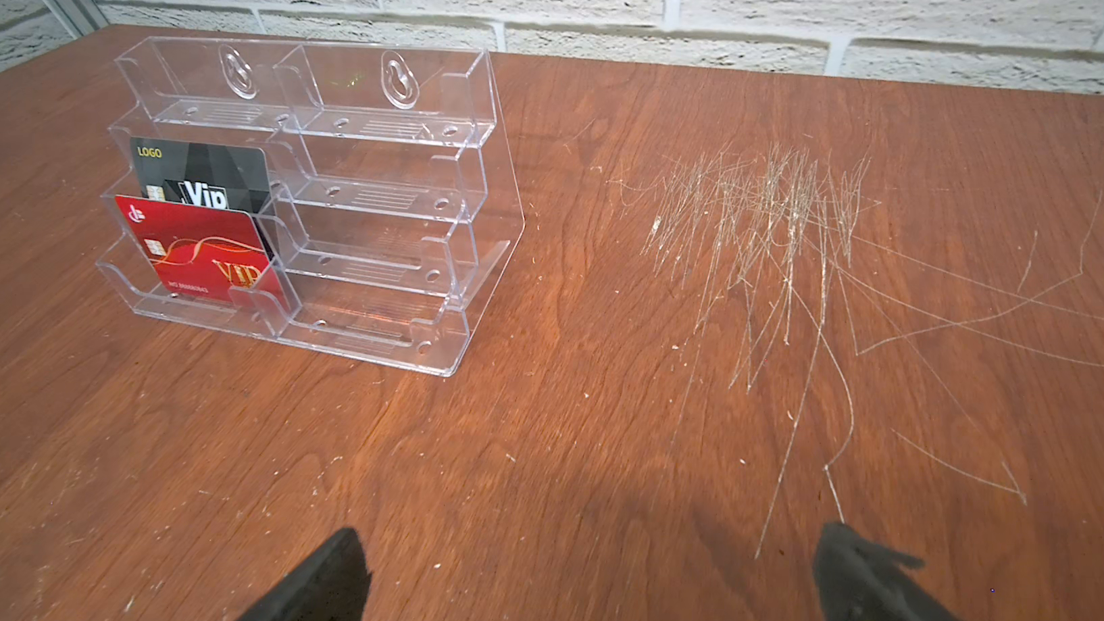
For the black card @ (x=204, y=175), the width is 30 mm.
